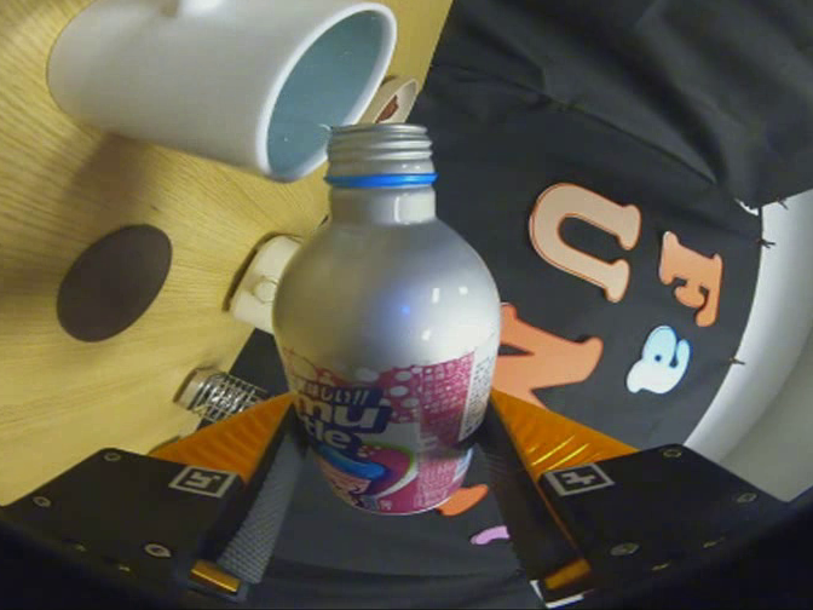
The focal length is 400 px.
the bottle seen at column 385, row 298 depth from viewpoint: 92mm
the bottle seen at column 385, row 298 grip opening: 62mm
